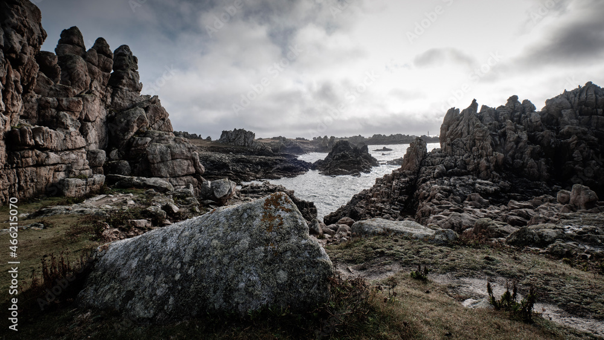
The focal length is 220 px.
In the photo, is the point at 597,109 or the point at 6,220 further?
the point at 597,109

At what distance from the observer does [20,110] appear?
19.9 metres

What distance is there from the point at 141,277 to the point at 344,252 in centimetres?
878

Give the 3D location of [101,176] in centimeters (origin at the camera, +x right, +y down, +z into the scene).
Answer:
(-2113, 70, 2288)

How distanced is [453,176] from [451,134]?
44.1 ft

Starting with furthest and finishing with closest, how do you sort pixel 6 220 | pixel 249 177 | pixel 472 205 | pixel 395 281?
pixel 249 177 > pixel 472 205 > pixel 6 220 > pixel 395 281

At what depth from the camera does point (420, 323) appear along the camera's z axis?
4891 millimetres

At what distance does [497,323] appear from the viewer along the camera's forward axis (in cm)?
493

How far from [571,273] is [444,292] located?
5165 millimetres

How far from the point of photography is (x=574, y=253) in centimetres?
998

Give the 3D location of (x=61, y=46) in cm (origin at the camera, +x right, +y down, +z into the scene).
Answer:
(-3148, -1611, 2834)

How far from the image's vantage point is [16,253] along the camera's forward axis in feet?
27.4

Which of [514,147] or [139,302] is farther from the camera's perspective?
[514,147]

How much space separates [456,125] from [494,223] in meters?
35.3

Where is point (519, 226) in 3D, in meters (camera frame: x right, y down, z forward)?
(17.97, 4.70, 17.94)

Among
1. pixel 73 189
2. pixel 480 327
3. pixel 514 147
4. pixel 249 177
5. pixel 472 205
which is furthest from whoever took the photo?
pixel 249 177

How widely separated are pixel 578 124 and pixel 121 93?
2906 inches

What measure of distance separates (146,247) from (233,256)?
8.75 ft

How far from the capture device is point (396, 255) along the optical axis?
1034 cm

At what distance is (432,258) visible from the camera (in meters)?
9.73

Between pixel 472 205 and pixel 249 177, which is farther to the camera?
pixel 249 177

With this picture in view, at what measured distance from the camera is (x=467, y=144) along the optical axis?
38750 mm

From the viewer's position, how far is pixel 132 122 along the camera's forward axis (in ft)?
106
